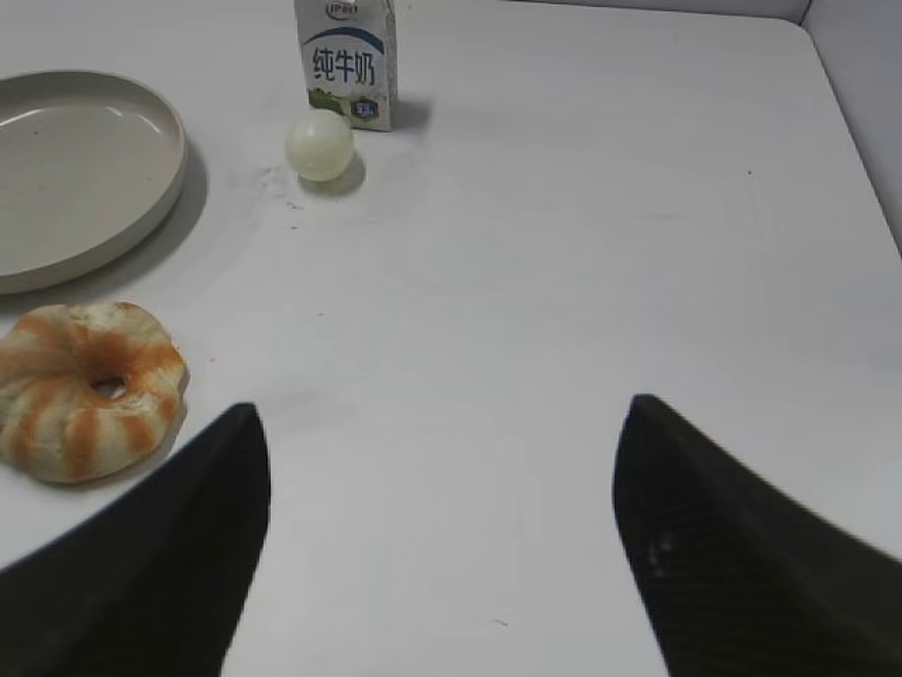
Pointing the TCP at the milk carton near [348, 59] means moving it in the image up.
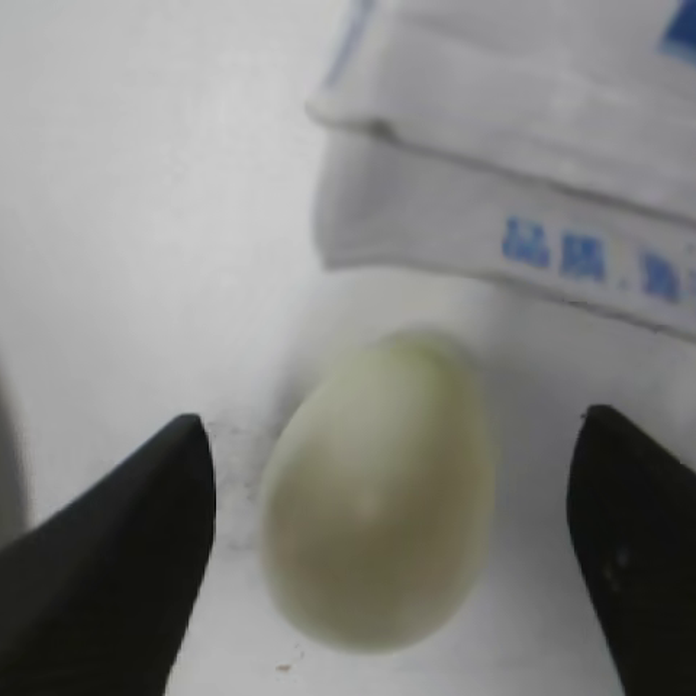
Pointing the TCP at the milk carton near [619, 187] means moving it in the image up.
